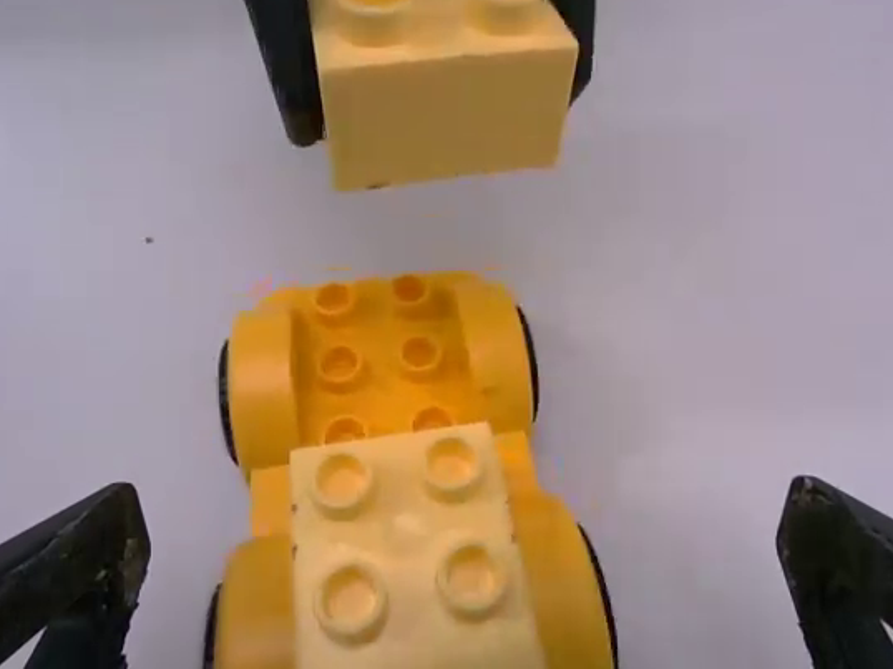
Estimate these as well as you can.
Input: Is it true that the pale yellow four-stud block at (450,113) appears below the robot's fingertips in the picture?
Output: no
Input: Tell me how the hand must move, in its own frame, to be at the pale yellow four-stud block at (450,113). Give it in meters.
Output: left: 0.002, up: 0.056, forward: 0.010
